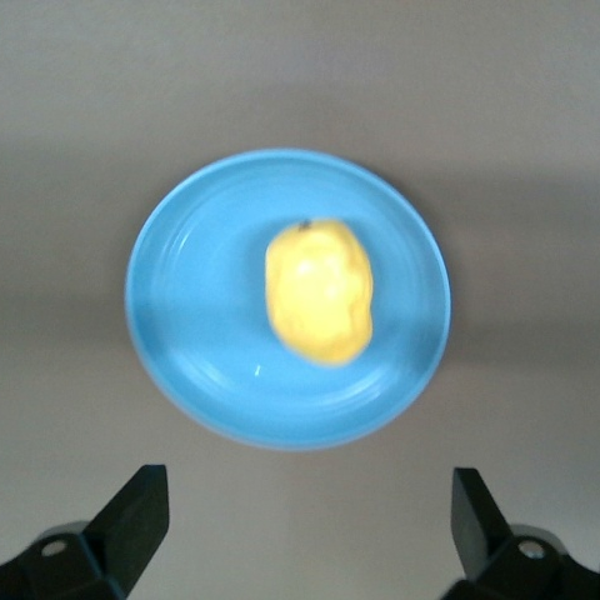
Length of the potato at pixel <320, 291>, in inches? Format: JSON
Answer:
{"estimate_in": 3}
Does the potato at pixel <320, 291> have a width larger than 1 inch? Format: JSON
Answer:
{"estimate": true}
